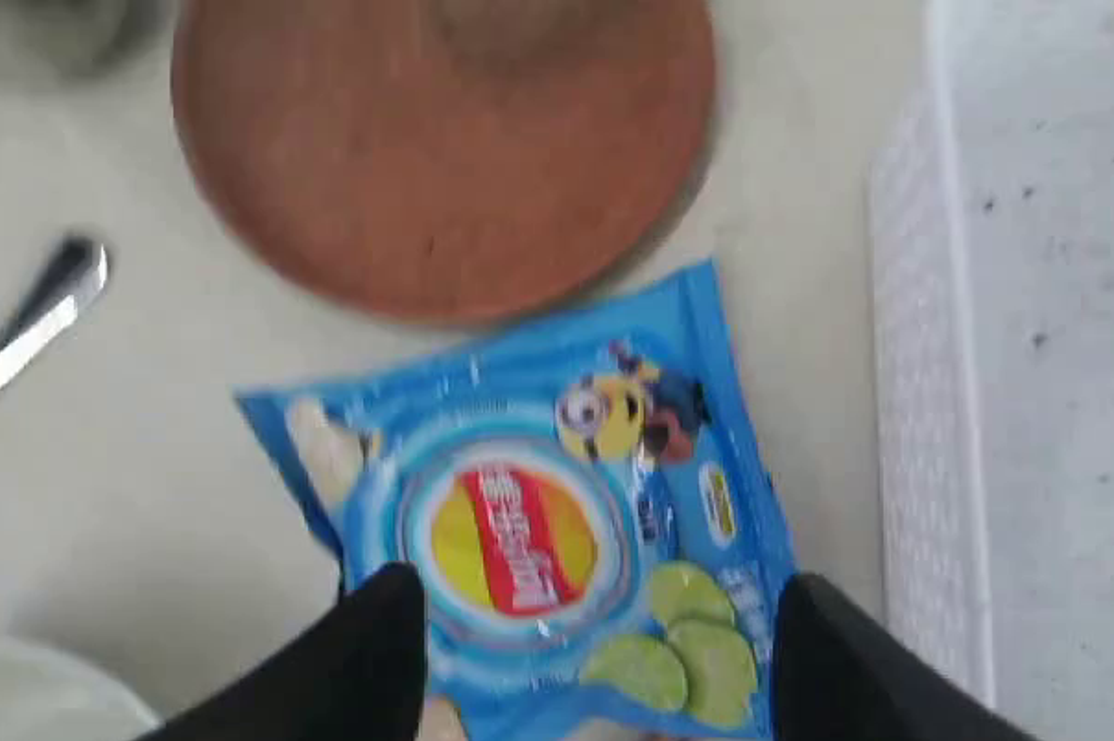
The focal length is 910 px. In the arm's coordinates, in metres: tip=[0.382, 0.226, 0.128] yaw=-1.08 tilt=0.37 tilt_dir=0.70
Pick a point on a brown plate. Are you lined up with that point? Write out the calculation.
Brown plate: at (441, 146)
Where the gripper would land: (612, 524)
Offset right in the picture ~ -0.052 m
Offset up in the picture ~ 0.110 m
Picture right, in the arm's axes = (cos(yaw), sin(yaw)) = (cos(-1.08), sin(-1.08)) = (0.471, -0.882)
Picture up, in the arm's axes = (-sin(yaw), cos(yaw)) = (0.882, 0.471)
Move = offset right * picture right + offset up * picture up = -0.052 * (0.471, -0.882) + 0.110 * (0.882, 0.471) = (0.073, 0.098) m
New position = tip + move = (0.382, 0.226) + (0.073, 0.098) = (0.455, 0.324) m
Length of the move = sqrt(0.073**2 + 0.098**2) = 0.122 m
Lined up (within 0.02 m)? 0.122 >= 0.02, so no
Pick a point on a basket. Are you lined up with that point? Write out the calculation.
Basket: at (1059, 277)
Where the gripper would land: (612, 524)
Offset right in the picture ~ 0.122 m
Offset up in the picture ~ 0.072 m
Picture right, in the arm's axes = (cos(yaw), sin(yaw)) = (cos(-1.08), sin(-1.08)) = (0.471, -0.882)
Picture up, in the arm's axes = (-sin(yaw), cos(yaw)) = (0.882, 0.471)
Move = offset right * picture right + offset up * picture up = 0.122 * (0.471, -0.882) + 0.072 * (0.882, 0.471) = (0.121, -0.074) m
New position = tip + move = (0.382, 0.226) + (0.121, -0.074) = (0.503, 0.152) m
Length of the move = sqrt(0.121**2 + (-0.074)**2) = 0.142 m
Lined up (within 0.02 m)? 0.142 >= 0.02, so no
